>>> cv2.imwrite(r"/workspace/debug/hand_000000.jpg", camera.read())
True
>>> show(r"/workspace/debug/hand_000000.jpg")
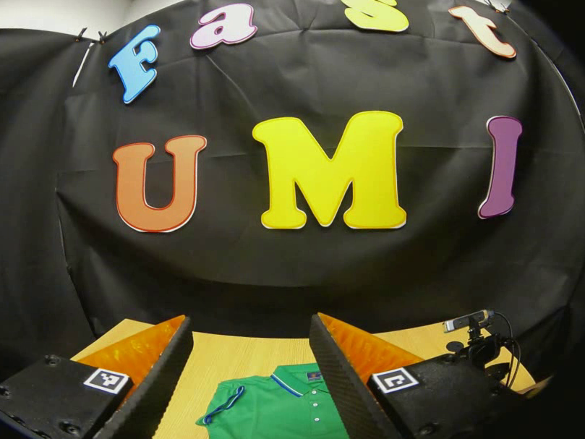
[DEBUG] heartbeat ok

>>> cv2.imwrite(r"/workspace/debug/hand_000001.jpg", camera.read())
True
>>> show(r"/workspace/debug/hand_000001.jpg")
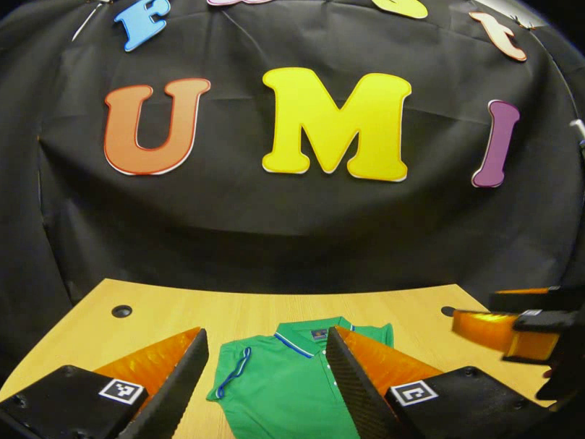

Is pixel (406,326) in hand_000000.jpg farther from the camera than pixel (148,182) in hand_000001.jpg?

yes

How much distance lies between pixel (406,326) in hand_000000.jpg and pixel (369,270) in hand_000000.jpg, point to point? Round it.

11 in

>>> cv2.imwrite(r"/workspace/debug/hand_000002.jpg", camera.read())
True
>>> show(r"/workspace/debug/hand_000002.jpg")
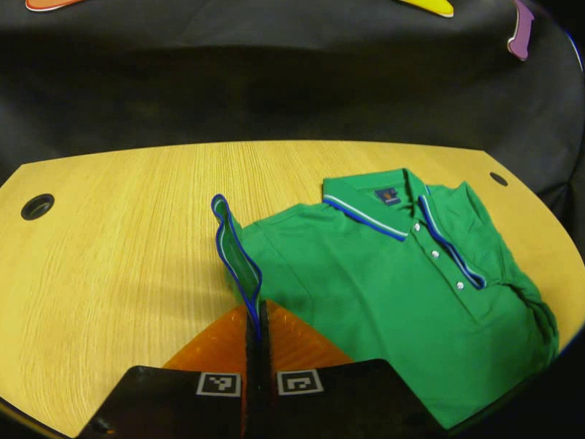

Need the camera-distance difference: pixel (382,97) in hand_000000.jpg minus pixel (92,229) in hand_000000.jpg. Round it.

-3 in

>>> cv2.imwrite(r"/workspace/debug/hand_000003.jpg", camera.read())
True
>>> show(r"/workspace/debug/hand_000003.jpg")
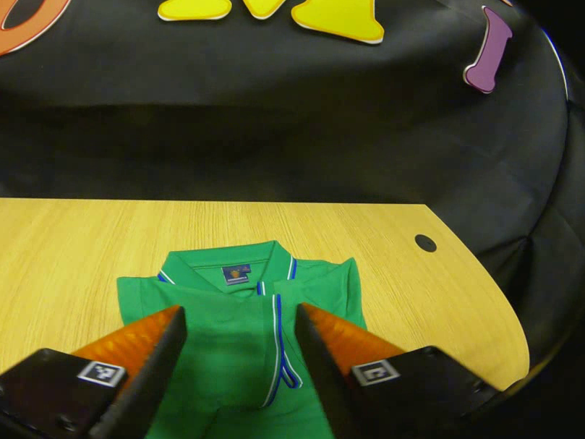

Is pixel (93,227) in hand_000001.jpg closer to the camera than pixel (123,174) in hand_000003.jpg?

no

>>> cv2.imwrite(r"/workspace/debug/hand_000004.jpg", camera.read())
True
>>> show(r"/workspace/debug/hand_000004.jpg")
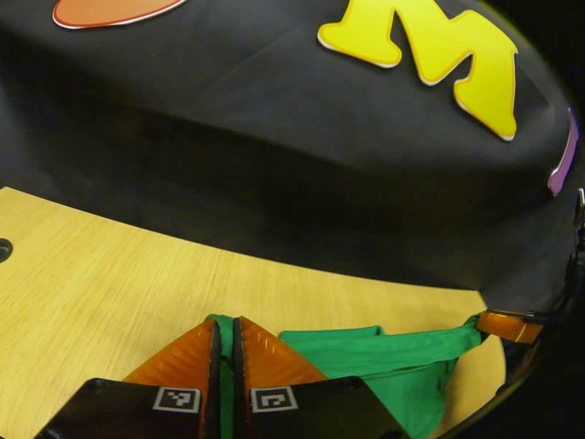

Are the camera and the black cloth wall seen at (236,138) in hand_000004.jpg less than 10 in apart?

yes

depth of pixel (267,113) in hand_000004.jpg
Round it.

8 in

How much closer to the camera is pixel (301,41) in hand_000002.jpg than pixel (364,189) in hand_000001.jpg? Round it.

12 in

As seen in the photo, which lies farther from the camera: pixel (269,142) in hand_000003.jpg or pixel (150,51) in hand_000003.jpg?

pixel (269,142) in hand_000003.jpg

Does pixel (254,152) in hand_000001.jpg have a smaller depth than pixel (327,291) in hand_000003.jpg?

no

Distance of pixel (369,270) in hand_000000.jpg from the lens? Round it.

21 in

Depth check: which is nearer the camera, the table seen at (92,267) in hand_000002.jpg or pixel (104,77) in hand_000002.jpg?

the table seen at (92,267) in hand_000002.jpg

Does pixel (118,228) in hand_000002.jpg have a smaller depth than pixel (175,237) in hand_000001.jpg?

yes

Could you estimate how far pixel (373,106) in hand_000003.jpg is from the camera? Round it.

12 in

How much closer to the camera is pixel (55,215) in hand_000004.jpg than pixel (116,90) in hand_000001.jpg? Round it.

6 in

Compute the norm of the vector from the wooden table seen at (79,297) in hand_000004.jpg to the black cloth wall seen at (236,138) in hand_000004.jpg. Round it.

10 in

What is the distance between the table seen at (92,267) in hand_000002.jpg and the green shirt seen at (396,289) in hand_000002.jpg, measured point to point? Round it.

11 in

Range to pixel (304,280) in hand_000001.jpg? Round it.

24 in

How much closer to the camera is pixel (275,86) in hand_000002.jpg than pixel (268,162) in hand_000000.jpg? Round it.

9 in

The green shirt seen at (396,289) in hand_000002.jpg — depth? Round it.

7 in

